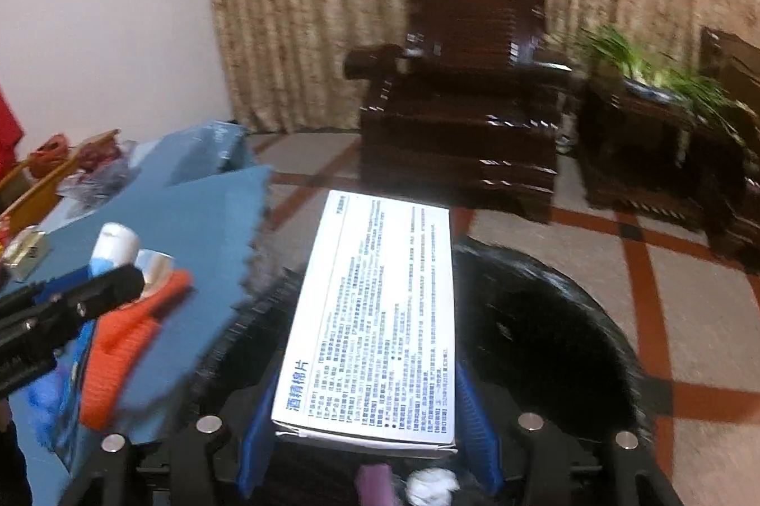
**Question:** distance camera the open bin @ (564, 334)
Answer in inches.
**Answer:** about 9.8 in

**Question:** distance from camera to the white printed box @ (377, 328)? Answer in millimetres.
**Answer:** about 110 mm

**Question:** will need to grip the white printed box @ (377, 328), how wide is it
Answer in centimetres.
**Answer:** about 5.3 cm

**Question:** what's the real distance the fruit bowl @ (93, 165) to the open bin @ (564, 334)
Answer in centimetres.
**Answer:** about 99.8 cm

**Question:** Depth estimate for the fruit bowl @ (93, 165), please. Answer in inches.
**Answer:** about 25.2 in

